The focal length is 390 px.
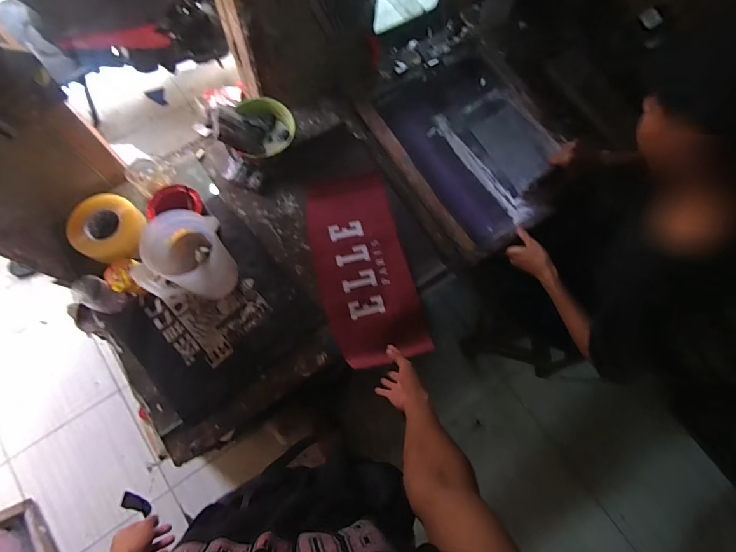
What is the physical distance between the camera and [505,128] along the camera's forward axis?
3.540ft

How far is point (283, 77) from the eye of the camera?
3.344 feet

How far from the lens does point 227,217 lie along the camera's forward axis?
3.080 ft

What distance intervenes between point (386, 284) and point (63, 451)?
125.4cm

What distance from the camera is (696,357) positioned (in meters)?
1.201

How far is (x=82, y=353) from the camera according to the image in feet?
4.466

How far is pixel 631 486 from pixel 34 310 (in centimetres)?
216.7

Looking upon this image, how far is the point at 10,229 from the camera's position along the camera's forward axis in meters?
0.888

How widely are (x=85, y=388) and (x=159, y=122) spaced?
3.802 ft

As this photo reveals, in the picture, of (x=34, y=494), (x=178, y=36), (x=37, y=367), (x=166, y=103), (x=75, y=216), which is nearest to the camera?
(x=75, y=216)

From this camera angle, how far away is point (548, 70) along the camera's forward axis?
1194 mm

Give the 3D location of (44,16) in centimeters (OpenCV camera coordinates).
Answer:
(-112.3, -90.0, 134.0)

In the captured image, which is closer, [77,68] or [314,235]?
[314,235]

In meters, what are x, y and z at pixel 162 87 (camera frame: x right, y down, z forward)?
(-0.890, -0.816, 1.669)

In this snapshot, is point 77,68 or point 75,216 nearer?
point 75,216

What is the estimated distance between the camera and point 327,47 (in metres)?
1.016

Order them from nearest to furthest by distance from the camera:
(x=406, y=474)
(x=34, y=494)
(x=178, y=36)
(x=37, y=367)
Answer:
(x=406, y=474) < (x=34, y=494) < (x=37, y=367) < (x=178, y=36)

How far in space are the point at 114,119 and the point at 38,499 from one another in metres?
1.459

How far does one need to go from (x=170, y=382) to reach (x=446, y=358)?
0.973m

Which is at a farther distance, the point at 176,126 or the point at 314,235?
the point at 176,126

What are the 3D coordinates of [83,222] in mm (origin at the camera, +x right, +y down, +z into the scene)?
(-636, -119, 863)

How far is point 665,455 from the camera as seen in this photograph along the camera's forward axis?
120.3 centimetres

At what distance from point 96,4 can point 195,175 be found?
3.246ft
